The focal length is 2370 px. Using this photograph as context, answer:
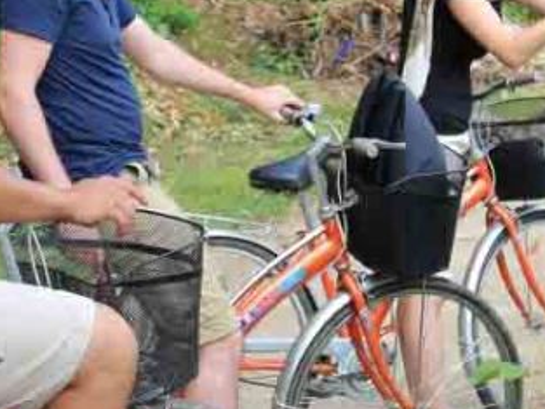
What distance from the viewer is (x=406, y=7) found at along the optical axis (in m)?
6.32

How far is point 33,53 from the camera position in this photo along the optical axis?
5.03 metres

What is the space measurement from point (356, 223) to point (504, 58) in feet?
2.15

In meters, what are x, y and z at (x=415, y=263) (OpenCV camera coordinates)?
(0.33, 0.14, 5.48)

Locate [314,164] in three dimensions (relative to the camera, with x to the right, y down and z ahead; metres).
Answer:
(0.10, -0.09, 5.37)

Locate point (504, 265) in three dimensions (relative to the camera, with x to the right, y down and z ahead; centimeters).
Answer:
(63, 17, 647)

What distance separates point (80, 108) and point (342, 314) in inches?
30.6

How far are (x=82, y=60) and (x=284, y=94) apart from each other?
0.48 meters

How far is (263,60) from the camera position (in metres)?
15.9

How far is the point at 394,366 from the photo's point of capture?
231 inches

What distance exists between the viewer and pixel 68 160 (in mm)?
5265

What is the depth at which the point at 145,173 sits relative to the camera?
5.43 metres

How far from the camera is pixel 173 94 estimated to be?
45.0 feet

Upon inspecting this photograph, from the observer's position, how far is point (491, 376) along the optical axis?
419 cm

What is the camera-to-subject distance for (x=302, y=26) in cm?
1630
